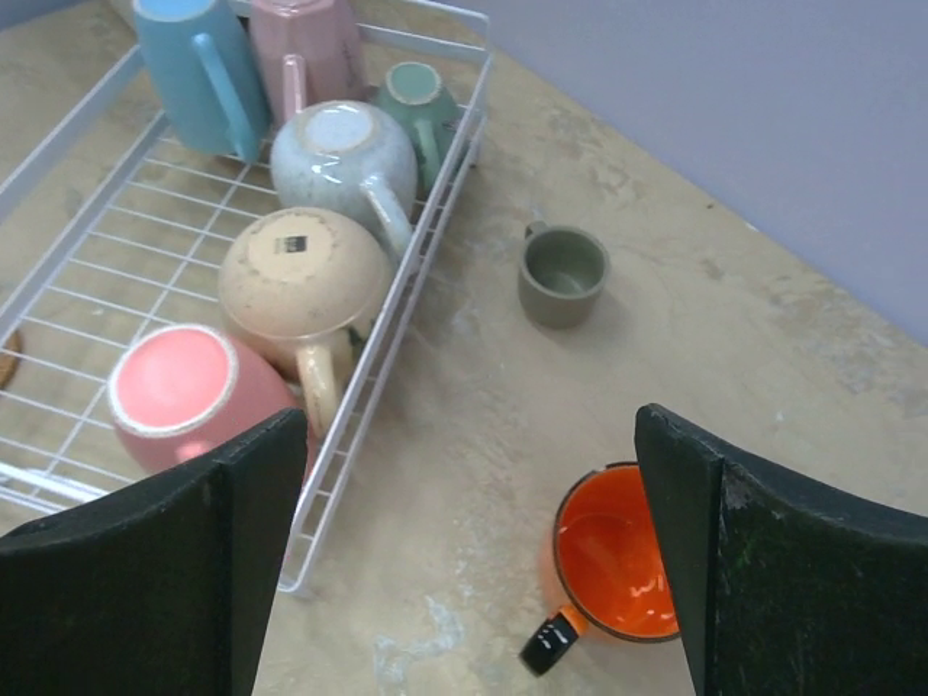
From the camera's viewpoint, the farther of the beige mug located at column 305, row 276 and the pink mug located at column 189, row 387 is the beige mug.
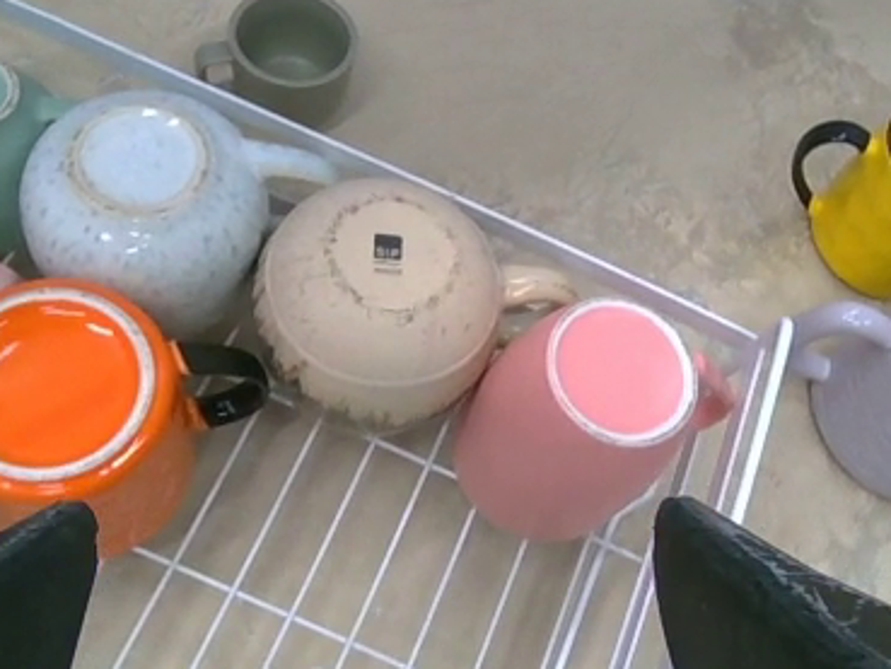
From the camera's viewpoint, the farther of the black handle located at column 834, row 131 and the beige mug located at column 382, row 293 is the black handle.
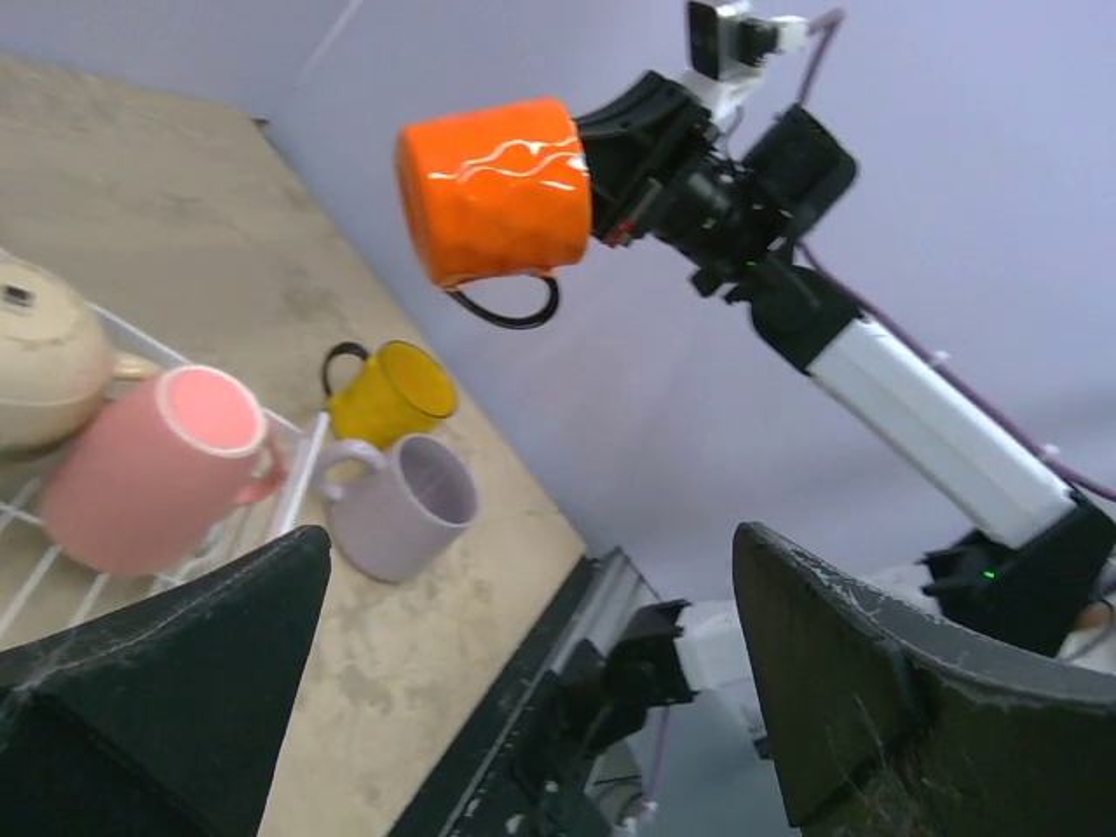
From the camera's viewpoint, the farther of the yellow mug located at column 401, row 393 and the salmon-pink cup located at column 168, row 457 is the yellow mug.
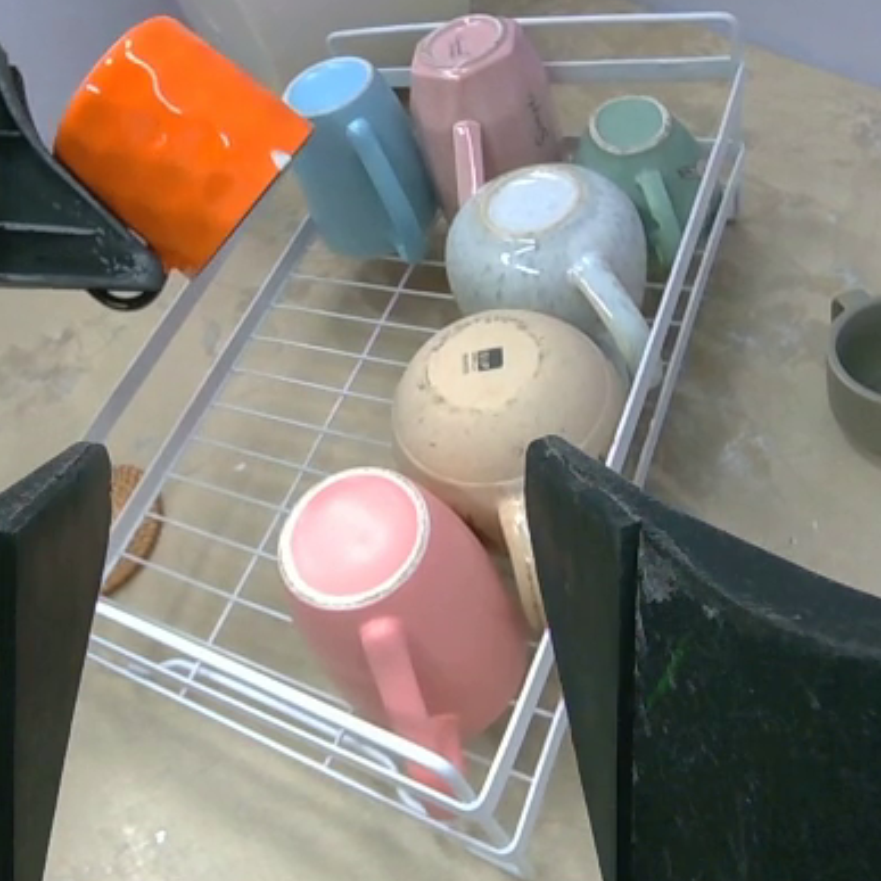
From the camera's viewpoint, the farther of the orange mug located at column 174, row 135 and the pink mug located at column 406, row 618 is the orange mug.
